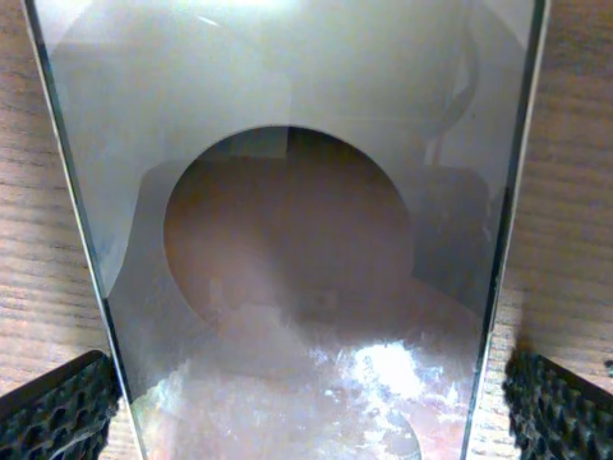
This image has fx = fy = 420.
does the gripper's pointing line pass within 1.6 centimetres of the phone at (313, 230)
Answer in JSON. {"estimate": false}
